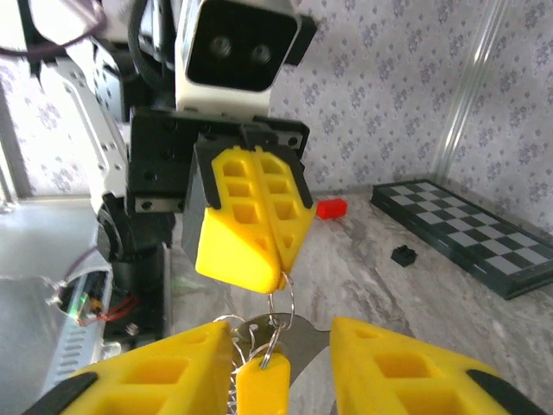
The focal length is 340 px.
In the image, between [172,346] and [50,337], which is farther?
[50,337]

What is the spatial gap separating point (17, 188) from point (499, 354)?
869 mm

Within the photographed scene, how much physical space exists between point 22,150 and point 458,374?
0.798 meters

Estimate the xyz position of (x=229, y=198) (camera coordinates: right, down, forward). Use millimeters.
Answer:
(-20, -4, 138)

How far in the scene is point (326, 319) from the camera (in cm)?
46.9

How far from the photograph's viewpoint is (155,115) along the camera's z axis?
0.155 metres

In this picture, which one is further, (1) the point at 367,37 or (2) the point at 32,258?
(1) the point at 367,37

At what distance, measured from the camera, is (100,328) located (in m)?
0.421

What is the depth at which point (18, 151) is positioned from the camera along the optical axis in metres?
0.644

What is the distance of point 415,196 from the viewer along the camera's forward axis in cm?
76.5

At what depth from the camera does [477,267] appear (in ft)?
1.882

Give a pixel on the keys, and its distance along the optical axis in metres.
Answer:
(263,376), 0.119 metres

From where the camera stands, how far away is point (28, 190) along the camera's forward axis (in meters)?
0.679

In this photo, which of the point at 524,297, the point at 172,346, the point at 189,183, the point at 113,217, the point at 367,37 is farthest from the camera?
the point at 367,37

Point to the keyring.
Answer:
[281,306]

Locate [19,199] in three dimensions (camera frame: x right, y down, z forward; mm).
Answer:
(-510, -17, 660)

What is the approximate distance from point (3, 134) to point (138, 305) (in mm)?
448

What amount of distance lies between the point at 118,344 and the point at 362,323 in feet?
1.328

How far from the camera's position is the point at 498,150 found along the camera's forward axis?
0.786 meters
